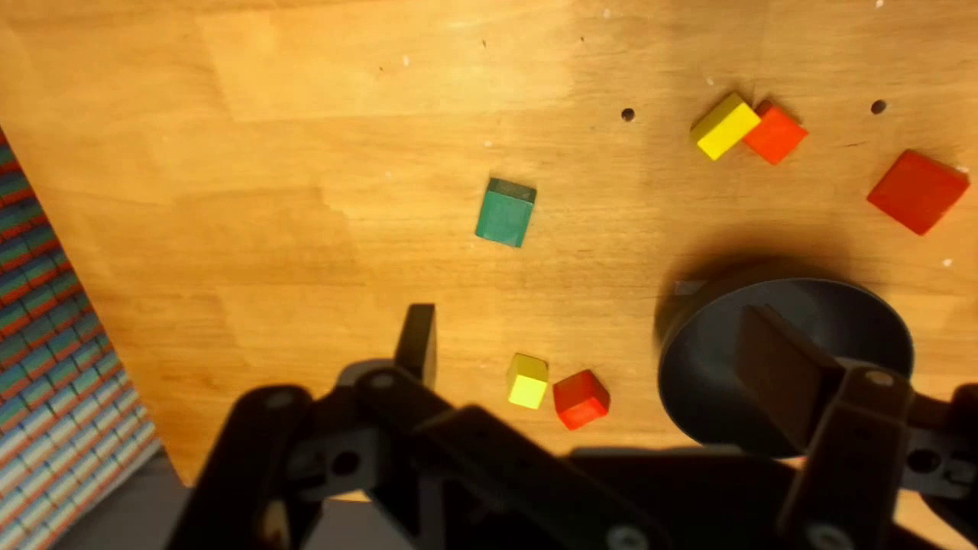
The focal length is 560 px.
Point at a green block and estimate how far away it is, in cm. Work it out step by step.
Location: (506, 213)
Edge pixels: (497, 242), (513, 182)
Span in the image = sqrt((513 - 497)**2 + (242 - 182)**2) = 62 px
True span ~ 4.6 cm
Distance from the camera = focal length * true span / span in the image = 560 * 4.6 / 62 = 41.5 cm
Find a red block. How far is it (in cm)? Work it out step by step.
Location: (581, 399)
Edge pixels: (555, 411), (604, 387)
Span in the image = sqrt((604 - 555)**2 + (411 - 387)**2) = 55 px
True span ~ 4.9 cm
Distance from the camera = focal length * true span / span in the image = 560 * 4.9 / 55 = 49.9 cm
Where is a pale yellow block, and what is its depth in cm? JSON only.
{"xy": [527, 379], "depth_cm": 49.3}
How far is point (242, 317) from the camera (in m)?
0.544
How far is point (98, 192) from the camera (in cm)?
49.4
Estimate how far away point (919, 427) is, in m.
0.111
